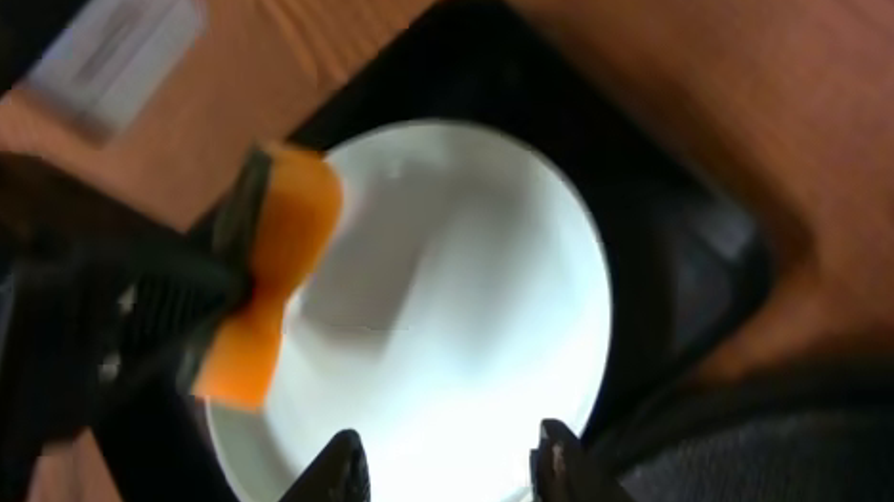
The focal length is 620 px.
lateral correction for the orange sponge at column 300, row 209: Left
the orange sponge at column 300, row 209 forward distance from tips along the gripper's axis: 13 cm
